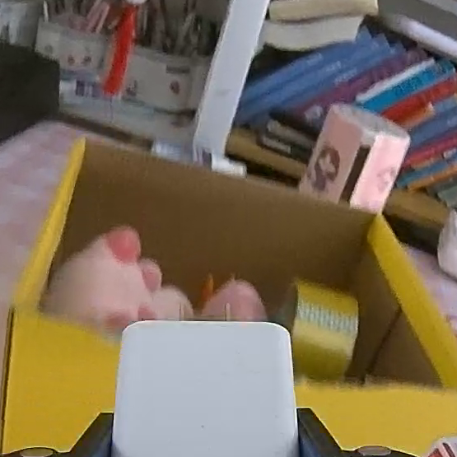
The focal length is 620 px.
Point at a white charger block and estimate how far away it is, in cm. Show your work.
Pixel: (206, 434)
Edge pixels: (112, 433), (298, 433)
Apparent span = 298 - 112 = 186 px
Real span ~ 3.8 cm
Distance = focal length * real span / apparent span = 620 * 3.8 / 186 = 12.7 cm
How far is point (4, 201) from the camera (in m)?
0.555
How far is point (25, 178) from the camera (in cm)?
60.7
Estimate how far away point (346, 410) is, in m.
0.282
